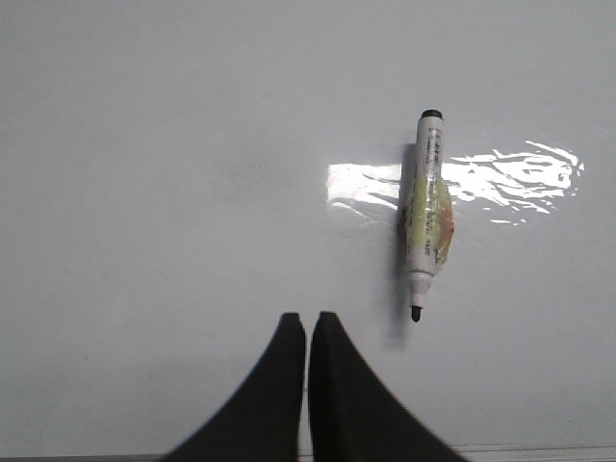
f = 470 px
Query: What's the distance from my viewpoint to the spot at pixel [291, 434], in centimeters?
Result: About 6.7 cm
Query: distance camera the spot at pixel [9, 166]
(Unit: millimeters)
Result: About 292 mm
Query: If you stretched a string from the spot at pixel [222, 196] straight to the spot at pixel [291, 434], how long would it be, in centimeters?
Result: About 23.2 cm
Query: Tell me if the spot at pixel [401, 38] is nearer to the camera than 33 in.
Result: Yes
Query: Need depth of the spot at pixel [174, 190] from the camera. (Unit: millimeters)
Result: About 291 mm
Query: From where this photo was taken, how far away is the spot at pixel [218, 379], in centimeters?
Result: About 24.9 cm
